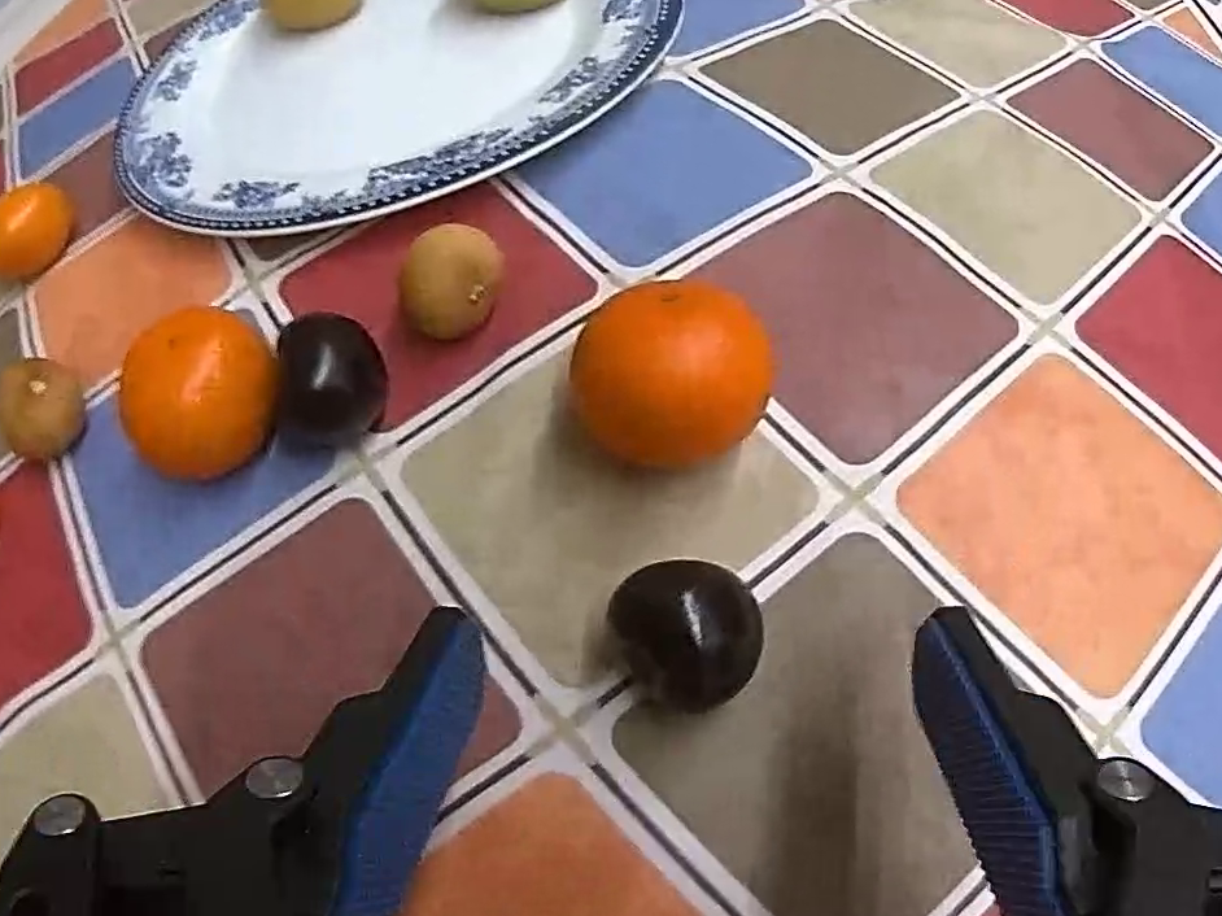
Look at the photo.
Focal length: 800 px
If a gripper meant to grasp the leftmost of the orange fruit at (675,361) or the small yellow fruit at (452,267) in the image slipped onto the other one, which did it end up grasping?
the orange fruit
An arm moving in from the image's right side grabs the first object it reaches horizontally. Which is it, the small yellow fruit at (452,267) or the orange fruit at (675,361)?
the orange fruit
